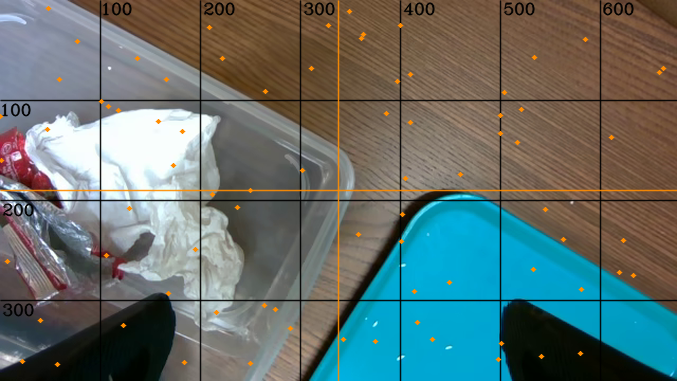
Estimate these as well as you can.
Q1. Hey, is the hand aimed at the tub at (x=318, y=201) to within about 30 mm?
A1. no

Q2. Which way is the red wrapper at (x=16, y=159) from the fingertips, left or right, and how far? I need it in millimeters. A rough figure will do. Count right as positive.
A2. -218

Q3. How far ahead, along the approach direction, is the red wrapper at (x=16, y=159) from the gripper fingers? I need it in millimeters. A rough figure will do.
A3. 144

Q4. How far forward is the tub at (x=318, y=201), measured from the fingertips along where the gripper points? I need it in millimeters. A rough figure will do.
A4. 176

